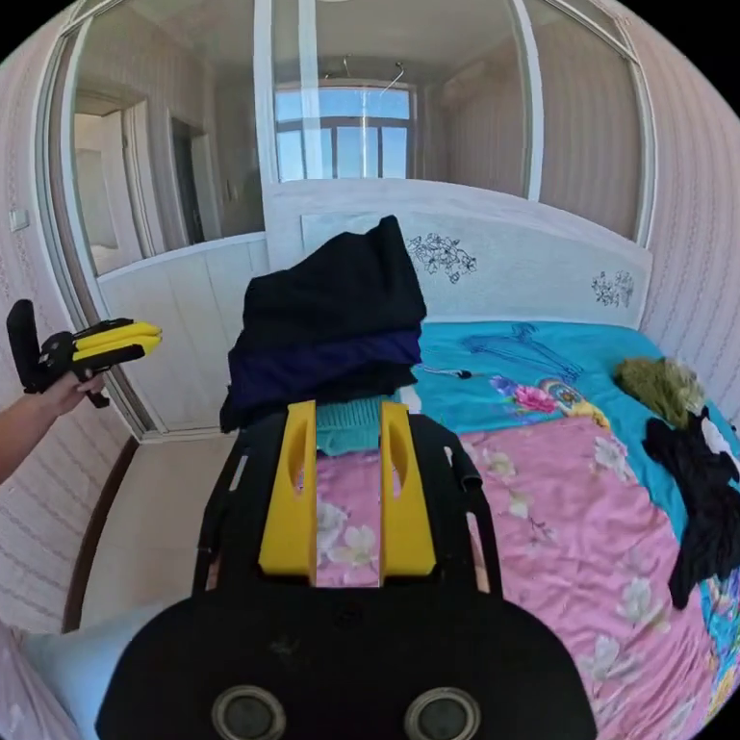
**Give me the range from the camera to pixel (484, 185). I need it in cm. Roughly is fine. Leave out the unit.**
90

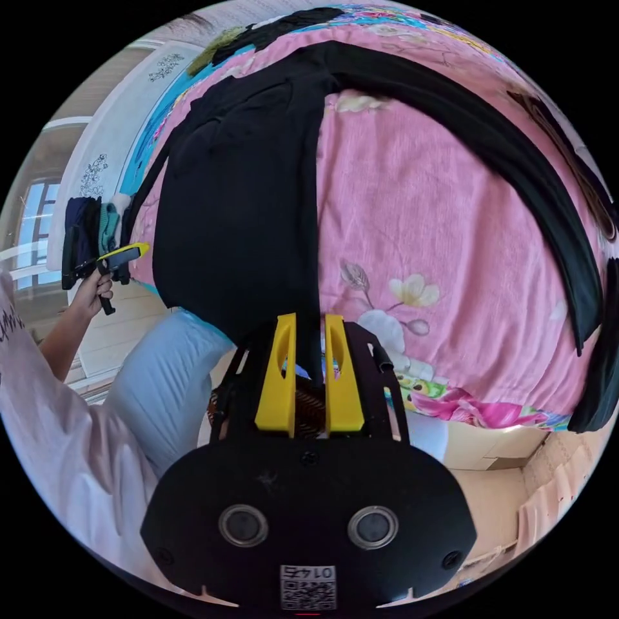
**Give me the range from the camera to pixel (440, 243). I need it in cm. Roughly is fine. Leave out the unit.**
13

